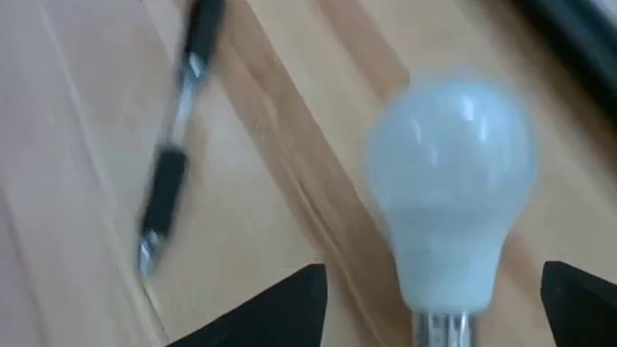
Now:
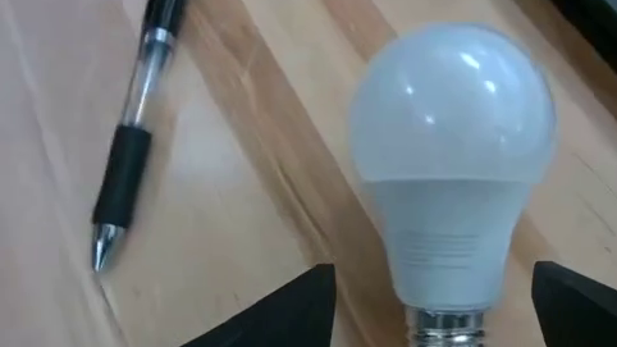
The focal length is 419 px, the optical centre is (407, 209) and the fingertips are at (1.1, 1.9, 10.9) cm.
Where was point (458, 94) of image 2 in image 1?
[459, 137]
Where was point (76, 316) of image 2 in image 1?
[123, 316]
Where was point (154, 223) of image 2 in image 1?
[191, 232]
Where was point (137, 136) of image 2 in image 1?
[174, 156]
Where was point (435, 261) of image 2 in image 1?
[437, 275]
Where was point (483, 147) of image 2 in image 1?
[478, 181]
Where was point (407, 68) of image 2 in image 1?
[418, 113]
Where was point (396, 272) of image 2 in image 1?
[403, 280]
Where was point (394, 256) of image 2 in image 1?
[403, 270]
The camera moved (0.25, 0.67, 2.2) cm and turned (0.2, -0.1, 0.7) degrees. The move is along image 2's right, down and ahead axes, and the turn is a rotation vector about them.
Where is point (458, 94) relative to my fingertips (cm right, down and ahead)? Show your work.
In image 1: (459, 137)
Lens distortion: small
Corrected for the turn = (459, 137) rotated by (-0.2, 0.1, -0.7) degrees = (459, 138)
Shift in y = 138 − 94 = 44 px
Pixels from centre = 138 − 209 = -71 px
Depth = (focal length × move down − pixels from centre × move ahead) / shift = (419 × 0.67 − (-71) × 2.2) / 44 = (280.73 − (-156.2)) / 44 = 436.93 / 44 = 9.9 cm
Right of the camera = (x − centre x) × depth / focal length = (458 − 407) × 9.9 / 419 = 1.2 cm
Down from the camera = (y − centre y) × depth / focal length = (94 − 209) × 9.9 / 419 = -2.7 cm
From the fingertips = (right, down, depth) − fingertips = (1.2, -2.7, 9.9) − (1.1, 1.9, 10.9) = (0.1, -4.6, -1.0) cm
Between the fingers? no
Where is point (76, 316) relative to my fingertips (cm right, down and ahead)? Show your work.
In image 1: (123, 316)
Lens distortion: small
Corrected for the turn = (123, 316) rotated by (-0.2, 0.1, -0.7) degrees = (125, 321)
Shift in x = 125 − 76 = 49 px
Pixels from centre = 125 − 407 = -282 px
Depth = (focal length × move right − pixels from centre × move ahead) / shift = (419 × 0.25 − (-282) × 2.2) / 49 = (104.75 − (-620.4)) / 49 = 725.15 / 49 = 14.8 cm
Right of the camera ≈ -11.9 cm
Down from the camera ≈ 3.9 cm
From the fingertips = (right, down, depth) − fingertips = (-11.9, 3.9, 14.8) − (1.1, 1.9, 10.9) = (-13.0, 2.0, 3.9) cm
Between the fingers? no
